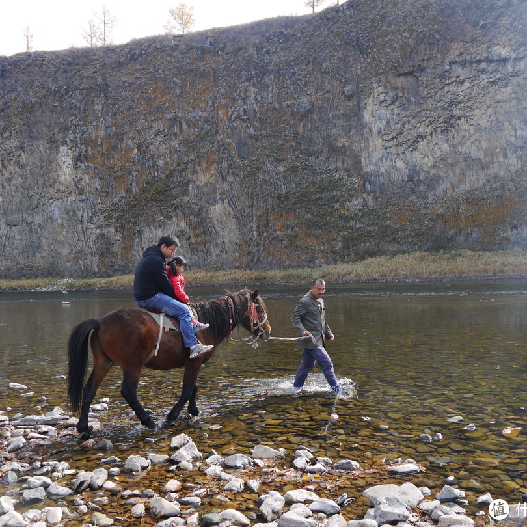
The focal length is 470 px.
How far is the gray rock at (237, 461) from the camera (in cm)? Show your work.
Edge pixels: (224, 462), (253, 460)
Physical size: about 33.4 cm
Size in the image = sqrt((253 - 224)^2 + (462 - 460)^2) = 29 px
Distance from the camera = focal length * physical size / size in the image = 470 * 33.4 / 29 = 541.3 cm
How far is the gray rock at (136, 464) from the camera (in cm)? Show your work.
Edge pixels: (124, 465), (150, 462)
Physical size: about 31.1 cm
Size in the image = sqrt((150 - 124)^2 + (465 - 462)^2) = 26 px
Distance from the camera = focal length * physical size / size in the image = 470 * 31.1 / 26 = 562.2 cm
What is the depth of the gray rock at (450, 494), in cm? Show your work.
Edge pixels: (435, 497), (465, 494)
Physical size: about 28.7 cm
Size in the image = sqrt((465 - 435)^2 + (497 - 494)^2) = 30 px
Distance from the camera = focal length * physical size / size in the image = 470 * 28.7 / 30 = 449.6 cm
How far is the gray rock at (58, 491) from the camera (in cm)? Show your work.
Edge pixels: (46, 490), (73, 490)
Physical size: about 27.2 cm
Size in the image = 73 - 46 = 27 px
Distance from the camera = focal length * physical size / size in the image = 470 * 27.2 / 27 = 473.5 cm
